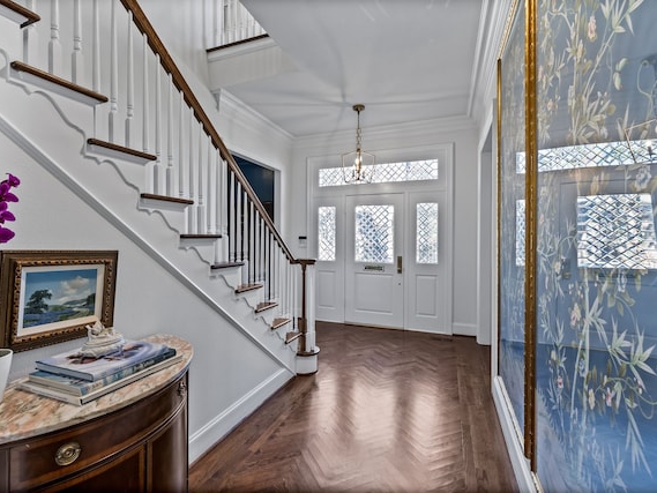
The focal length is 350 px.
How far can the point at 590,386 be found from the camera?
40.6 inches

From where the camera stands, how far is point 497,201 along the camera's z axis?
2.71m

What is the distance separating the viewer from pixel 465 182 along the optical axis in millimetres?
4731

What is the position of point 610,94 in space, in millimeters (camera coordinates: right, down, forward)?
(713, -386, 912)

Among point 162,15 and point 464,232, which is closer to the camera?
point 162,15

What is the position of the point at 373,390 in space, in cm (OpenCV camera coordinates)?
(39, 125, 307)

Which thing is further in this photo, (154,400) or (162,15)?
(162,15)

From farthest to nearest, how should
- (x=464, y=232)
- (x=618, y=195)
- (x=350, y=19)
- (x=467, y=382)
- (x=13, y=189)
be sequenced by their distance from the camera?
(x=464, y=232), (x=467, y=382), (x=350, y=19), (x=13, y=189), (x=618, y=195)

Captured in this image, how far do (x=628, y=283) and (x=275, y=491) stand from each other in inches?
72.5

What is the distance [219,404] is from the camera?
7.56 ft

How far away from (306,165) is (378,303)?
2428 mm

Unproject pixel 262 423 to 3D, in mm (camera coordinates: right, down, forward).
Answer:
(-472, 1260, 2493)

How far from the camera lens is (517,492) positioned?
184 cm

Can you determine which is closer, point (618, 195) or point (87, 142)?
point (618, 195)

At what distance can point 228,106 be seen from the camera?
4143mm

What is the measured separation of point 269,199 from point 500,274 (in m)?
3.95

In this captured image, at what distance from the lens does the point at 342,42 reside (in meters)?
2.97

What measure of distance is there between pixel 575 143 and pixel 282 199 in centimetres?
462

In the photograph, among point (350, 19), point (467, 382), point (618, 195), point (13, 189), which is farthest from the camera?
point (467, 382)

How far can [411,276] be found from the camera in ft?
16.6

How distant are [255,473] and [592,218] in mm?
2014

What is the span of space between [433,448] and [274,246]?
6.24 feet

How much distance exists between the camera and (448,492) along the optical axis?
185 cm
